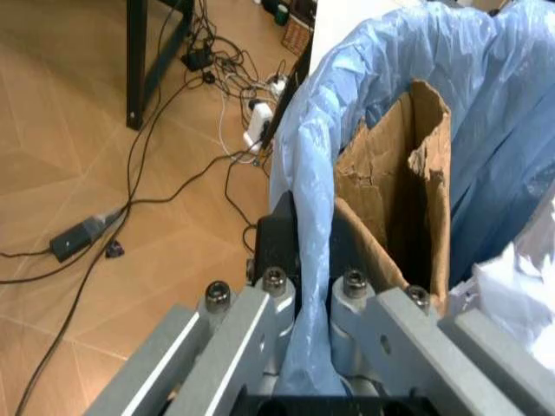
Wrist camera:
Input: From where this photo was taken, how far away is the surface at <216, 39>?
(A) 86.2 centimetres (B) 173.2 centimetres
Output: (B) 173.2 centimetres
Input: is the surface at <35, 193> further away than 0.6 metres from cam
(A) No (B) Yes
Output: (B) Yes
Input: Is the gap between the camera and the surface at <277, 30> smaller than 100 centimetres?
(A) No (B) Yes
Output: (A) No
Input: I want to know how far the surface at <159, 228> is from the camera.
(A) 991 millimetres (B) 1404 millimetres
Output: (A) 991 millimetres
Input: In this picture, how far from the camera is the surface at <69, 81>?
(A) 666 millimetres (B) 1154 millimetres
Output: (B) 1154 millimetres
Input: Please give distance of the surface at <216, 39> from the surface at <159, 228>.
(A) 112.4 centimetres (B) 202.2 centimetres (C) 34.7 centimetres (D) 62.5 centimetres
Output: (A) 112.4 centimetres
